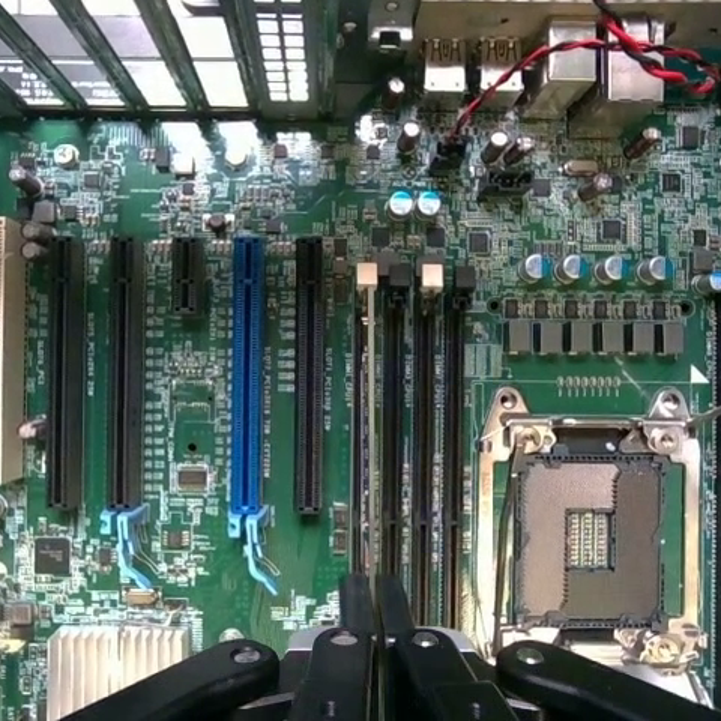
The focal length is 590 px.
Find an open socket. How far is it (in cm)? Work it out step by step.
Location: (588, 532)
Endpoints: (478, 520), (699, 520)
Size in pixels = 699 − 478 = 221 px
Actual size ≈ 7.6 cm
Distance = focal length × actual size / size in pixels = 590 × 7.6 / 221 = 20.3 cm
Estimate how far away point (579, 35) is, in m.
0.17
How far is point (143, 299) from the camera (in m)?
0.20
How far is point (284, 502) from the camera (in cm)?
20.2
